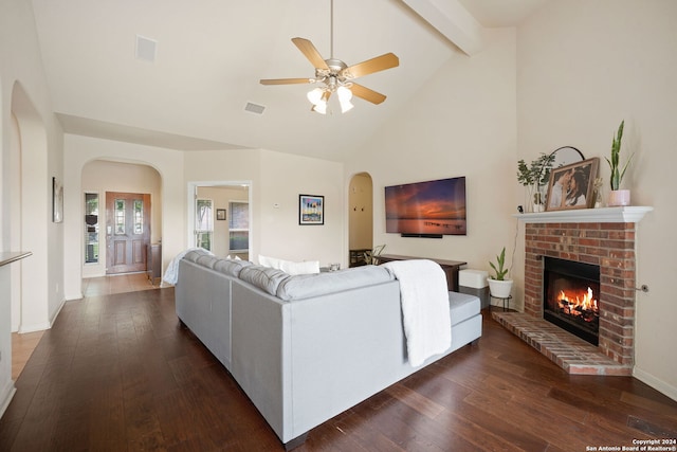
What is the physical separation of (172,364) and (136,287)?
383cm

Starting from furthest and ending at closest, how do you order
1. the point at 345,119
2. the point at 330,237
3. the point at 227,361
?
1. the point at 330,237
2. the point at 345,119
3. the point at 227,361

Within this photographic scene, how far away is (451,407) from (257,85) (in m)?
4.45

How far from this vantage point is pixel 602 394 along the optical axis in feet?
6.82

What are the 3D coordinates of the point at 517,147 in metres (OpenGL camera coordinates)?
(2.41, 1.05, -3.95)

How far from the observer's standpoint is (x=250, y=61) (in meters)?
3.87

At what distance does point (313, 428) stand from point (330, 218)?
17.3 feet

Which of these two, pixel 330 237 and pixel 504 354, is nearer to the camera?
pixel 504 354

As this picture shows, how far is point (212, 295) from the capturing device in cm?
253

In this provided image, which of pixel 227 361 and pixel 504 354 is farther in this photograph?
pixel 504 354

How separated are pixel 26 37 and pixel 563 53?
5.26m

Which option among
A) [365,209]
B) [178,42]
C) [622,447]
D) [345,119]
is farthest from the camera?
[365,209]

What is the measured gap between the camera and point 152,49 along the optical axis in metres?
3.36

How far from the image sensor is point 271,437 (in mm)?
1653

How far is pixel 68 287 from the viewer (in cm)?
458

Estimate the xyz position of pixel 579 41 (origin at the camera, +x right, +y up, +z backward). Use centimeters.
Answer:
(247, 189, -301)

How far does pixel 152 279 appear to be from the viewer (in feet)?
19.2

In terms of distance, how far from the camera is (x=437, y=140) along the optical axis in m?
4.97

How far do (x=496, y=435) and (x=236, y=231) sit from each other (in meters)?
8.34

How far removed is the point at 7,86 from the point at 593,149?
4.90 meters

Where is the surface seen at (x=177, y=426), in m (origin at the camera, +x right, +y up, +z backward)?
(-0.96, -1.19, -1.75)

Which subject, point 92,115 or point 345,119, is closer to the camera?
point 92,115

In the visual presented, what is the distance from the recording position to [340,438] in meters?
1.66
